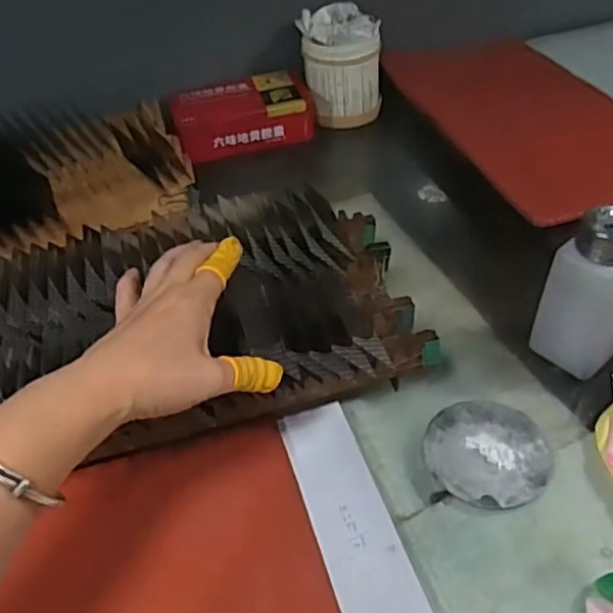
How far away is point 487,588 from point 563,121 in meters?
0.528

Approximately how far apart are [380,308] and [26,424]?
0.914 ft

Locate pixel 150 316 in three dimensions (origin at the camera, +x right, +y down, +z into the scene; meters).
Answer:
(-0.084, 0.005, 0.348)

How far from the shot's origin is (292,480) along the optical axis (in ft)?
1.457

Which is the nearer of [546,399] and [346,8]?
[546,399]

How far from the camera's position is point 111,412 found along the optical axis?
31.1 centimetres

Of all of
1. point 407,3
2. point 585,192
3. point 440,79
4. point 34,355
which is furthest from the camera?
point 407,3

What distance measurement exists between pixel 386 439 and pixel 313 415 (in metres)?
0.058

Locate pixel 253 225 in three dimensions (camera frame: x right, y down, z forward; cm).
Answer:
(-4.3, -6.7, 53.0)

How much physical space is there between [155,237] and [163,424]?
16.5cm

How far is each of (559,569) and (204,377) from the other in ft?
0.825

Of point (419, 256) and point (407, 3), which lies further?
point (407, 3)

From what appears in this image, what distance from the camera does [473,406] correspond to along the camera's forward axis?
0.479m

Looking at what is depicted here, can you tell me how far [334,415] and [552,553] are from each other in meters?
0.172

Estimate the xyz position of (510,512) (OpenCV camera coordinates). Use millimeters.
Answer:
(134, 135, 422)

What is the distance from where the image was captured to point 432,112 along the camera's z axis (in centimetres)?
76.3

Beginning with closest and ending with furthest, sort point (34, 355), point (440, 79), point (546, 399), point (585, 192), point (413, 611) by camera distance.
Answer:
point (413, 611) < point (34, 355) < point (546, 399) < point (585, 192) < point (440, 79)

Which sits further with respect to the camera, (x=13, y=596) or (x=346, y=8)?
(x=346, y=8)

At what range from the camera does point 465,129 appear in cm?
72.6

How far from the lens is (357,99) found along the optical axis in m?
0.792

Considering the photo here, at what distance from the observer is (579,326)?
0.461 m

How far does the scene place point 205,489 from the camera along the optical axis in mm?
436

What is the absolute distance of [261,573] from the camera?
0.391m
